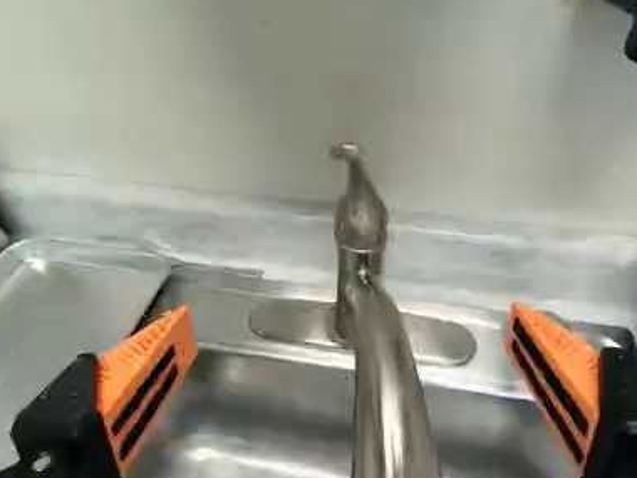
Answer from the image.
The point at (59, 275) is how far from the camera?
about 558 millimetres
Which of the stainless-steel sink seen at (282, 423) and the point at (166, 368) is at the greater distance from the camera?
the stainless-steel sink seen at (282, 423)
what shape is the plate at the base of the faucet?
it's a long, flat oval with rounded ends.
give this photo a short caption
gripper reaching toward a kitchen faucet
Depth of the point at (416, 126) from the viewer?
about 386 millimetres
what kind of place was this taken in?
at a metal sink against a pale wall
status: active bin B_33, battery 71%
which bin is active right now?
B_33
